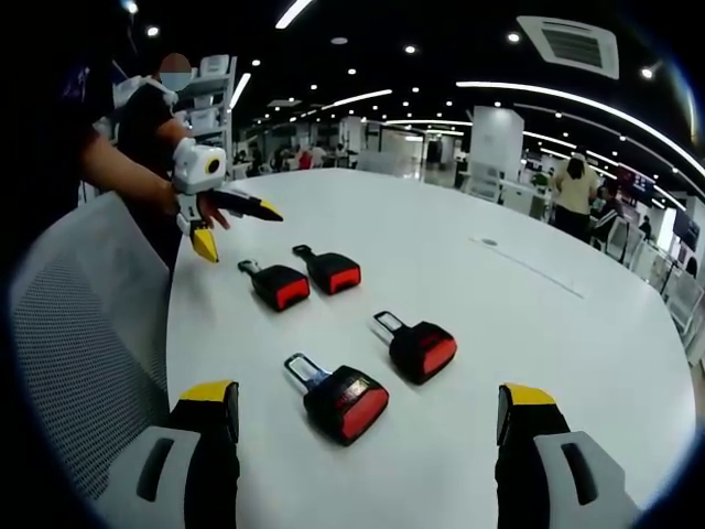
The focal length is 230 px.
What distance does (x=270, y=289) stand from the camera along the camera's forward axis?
24.8cm

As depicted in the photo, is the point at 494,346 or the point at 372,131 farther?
the point at 372,131

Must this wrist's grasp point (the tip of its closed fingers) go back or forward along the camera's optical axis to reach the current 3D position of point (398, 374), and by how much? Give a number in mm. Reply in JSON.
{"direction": "forward", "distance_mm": 70}

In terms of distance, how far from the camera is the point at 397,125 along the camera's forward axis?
17.873ft

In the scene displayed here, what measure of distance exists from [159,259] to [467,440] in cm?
50.1

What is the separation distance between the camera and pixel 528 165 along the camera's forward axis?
13.793 ft

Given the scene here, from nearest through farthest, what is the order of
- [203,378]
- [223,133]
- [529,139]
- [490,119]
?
[203,378]
[223,133]
[490,119]
[529,139]

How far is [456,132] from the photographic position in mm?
4886

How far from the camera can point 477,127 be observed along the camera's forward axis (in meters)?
3.909

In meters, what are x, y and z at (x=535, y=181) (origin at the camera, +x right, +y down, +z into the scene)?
(2.634, -1.365, 2.564)

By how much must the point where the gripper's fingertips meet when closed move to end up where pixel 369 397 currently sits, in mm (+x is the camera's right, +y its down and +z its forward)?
(3, 24, 19)

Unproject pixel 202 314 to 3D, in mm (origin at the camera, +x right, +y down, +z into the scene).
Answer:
(-198, 53, 242)

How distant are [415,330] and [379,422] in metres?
0.090

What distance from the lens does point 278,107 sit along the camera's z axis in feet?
16.058

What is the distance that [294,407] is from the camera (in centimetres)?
16.1

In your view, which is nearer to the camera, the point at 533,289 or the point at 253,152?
the point at 533,289

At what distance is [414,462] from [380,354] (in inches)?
4.34

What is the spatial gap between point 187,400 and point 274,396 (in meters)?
0.105

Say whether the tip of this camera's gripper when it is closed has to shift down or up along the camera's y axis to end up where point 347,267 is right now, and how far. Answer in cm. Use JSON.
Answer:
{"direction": "up", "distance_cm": 6.8}

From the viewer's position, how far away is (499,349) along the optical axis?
0.706 ft

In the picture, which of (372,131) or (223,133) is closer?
(223,133)

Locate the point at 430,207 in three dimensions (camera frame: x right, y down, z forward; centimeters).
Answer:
(23.1, -21.3, 72.4)

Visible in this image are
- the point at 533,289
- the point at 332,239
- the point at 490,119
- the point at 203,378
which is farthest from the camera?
the point at 490,119

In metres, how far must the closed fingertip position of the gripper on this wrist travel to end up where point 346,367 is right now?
0.045

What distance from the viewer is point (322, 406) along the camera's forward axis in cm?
13.9

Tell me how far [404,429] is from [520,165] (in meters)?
5.405

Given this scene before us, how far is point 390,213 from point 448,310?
0.415 meters
